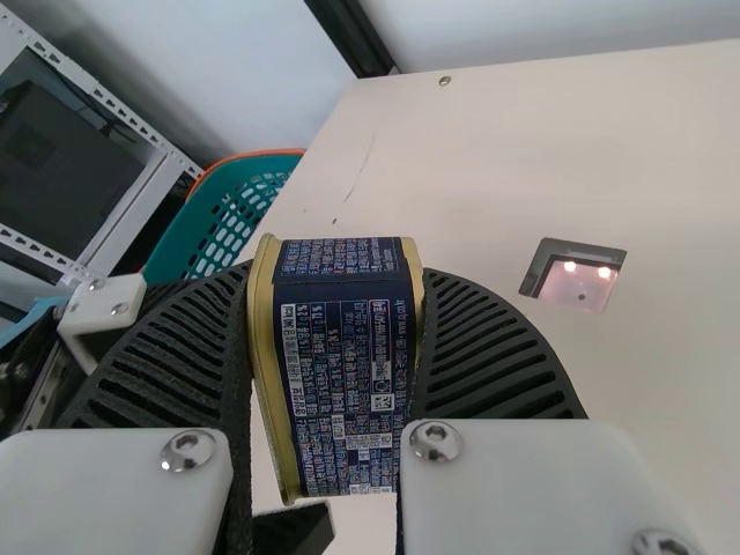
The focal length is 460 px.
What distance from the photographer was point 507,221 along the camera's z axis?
38.6 centimetres

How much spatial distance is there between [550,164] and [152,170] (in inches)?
42.92

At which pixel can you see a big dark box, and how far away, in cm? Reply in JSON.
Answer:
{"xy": [58, 161], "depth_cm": 105.9}

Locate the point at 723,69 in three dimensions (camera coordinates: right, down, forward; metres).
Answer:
(0.270, -0.158, 0.344)

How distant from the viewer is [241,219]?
891 millimetres

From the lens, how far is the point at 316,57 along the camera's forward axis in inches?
27.77

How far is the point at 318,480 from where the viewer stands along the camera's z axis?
133 millimetres

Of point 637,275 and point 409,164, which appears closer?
point 637,275

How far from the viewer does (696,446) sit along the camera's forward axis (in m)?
0.24

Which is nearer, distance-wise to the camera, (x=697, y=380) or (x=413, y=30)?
(x=697, y=380)

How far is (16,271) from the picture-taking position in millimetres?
1088

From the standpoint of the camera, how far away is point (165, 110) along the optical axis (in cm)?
131.5

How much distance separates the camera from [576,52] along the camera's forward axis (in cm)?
46.8

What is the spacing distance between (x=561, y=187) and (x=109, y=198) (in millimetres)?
1129

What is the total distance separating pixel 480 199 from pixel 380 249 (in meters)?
0.31

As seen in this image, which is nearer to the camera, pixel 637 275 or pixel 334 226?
pixel 637 275

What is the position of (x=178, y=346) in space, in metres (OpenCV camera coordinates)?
(-0.039, 0.014, 0.091)

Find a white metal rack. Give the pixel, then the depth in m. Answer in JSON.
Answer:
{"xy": [110, 102], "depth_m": 1.071}

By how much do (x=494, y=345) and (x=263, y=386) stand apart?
61 mm
